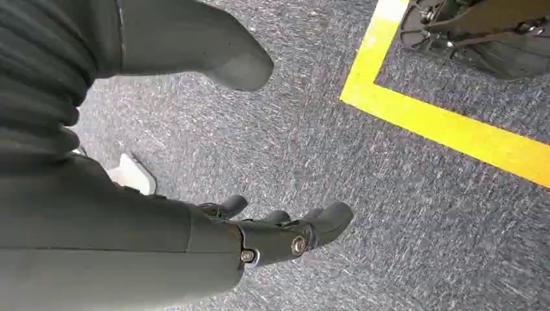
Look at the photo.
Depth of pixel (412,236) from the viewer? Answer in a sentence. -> Pixel (412,236) is at a depth of 58.7 cm.
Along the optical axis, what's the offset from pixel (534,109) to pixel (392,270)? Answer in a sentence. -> The depth of pixel (392,270) exceeds that of pixel (534,109) by 16.6 cm.
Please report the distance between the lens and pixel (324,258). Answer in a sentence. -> The distance from the camera to pixel (324,258) comes out to 72.3 cm.
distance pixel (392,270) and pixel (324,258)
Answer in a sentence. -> The estimated distance from pixel (324,258) to pixel (392,270) is 16.8 cm.
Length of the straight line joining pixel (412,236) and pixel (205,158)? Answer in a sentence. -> The distance separating pixel (412,236) and pixel (205,158) is roughly 67.3 cm.
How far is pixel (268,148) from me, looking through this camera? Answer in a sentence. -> Measured from the camera, pixel (268,148) is 79.6 cm away.
